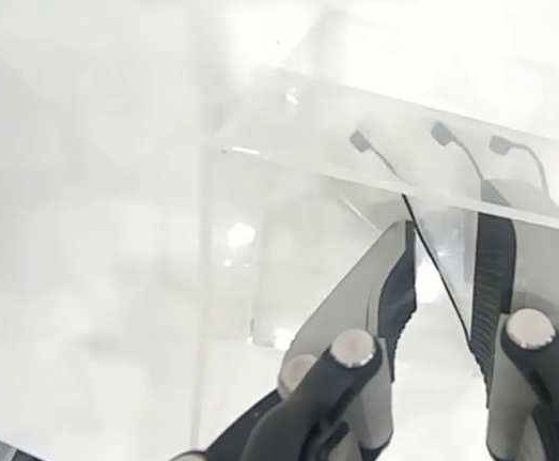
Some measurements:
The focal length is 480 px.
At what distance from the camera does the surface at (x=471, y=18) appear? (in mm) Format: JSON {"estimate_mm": 98}
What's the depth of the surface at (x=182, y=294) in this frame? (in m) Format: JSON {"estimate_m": 0.159}
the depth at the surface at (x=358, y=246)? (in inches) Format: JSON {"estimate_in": 5.4}
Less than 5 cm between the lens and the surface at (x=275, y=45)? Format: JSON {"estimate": false}
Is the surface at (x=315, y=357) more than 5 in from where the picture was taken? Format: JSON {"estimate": false}
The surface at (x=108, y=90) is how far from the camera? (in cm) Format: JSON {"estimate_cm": 12.8}
